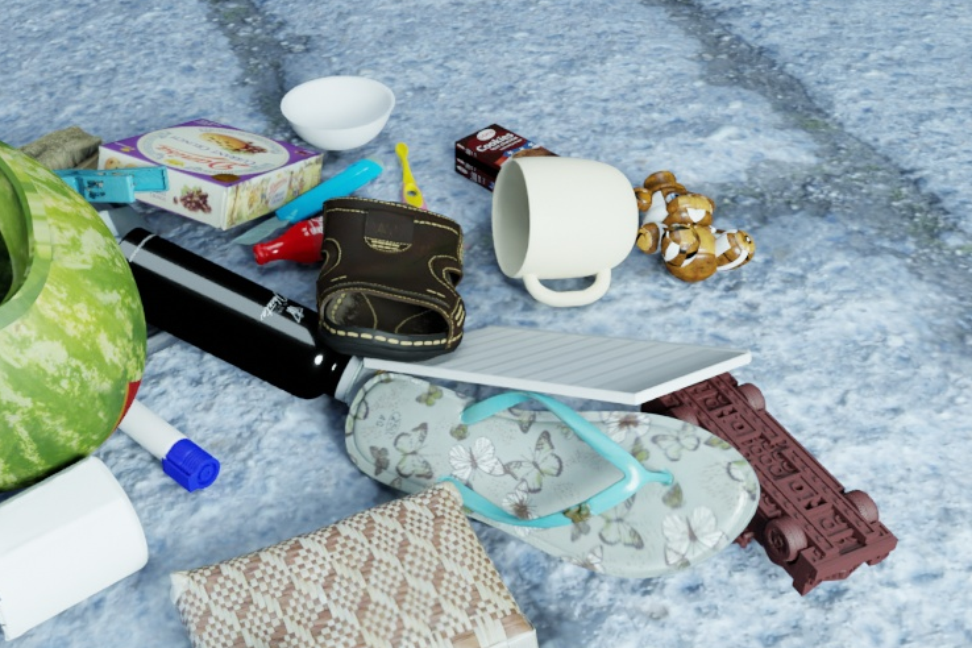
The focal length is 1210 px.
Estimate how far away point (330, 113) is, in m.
1.16
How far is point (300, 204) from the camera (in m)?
1.06
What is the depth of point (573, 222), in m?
0.91
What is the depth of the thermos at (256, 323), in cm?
87.0
